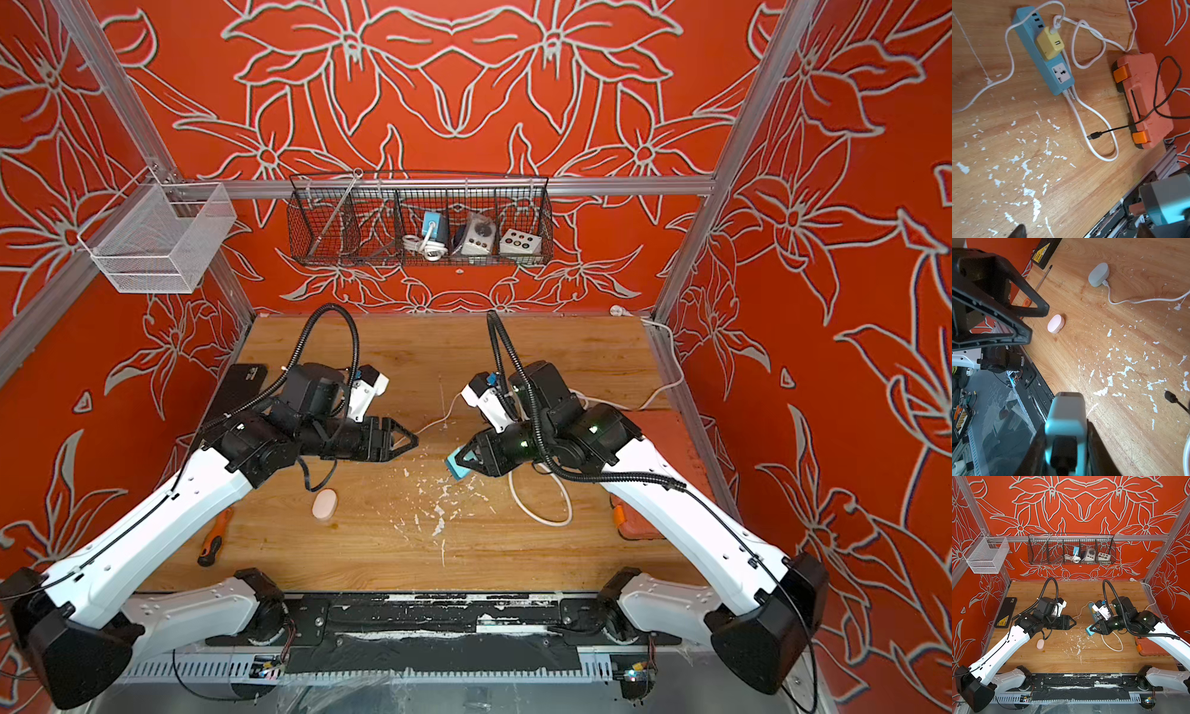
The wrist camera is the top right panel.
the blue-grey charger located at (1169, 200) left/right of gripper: Right
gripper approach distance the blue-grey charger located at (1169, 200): 4.2cm
